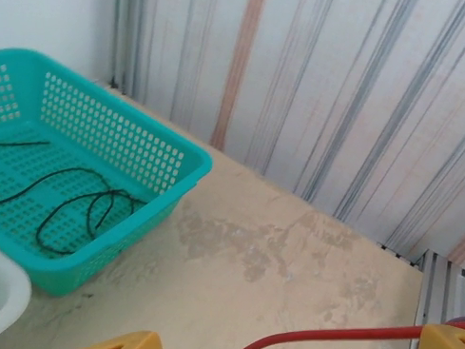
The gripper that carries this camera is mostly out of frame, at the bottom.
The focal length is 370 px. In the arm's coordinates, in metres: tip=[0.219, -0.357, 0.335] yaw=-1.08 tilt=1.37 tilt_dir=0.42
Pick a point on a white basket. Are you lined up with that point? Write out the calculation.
White basket: at (6, 281)
Where the gripper would land if lowered vertically: below the image
Gap right in the image ≈ -0.166 m
Gap up in the image ≈ 0.140 m
Image right, in the arm's axes = (cos(yaw), sin(yaw)) = (cos(-1.08), sin(-1.08)) = (0.471, -0.882)
Image up, in the arm's axes = (-sin(yaw), cos(yaw)) = (0.882, 0.471)
Move = gap right * image right + gap up * image up = -0.166 * (0.471, -0.882) + 0.140 * (0.882, 0.471) = (0.045, 0.212) m
Target = tip + move = (0.219, -0.357) + (0.045, 0.212) = (0.264, -0.145) m
Distance to move = sqrt(0.045^2 + 0.212^2) = 0.217 m
Lined up (within 0.02 m)? 0.217 >= 0.02, so no
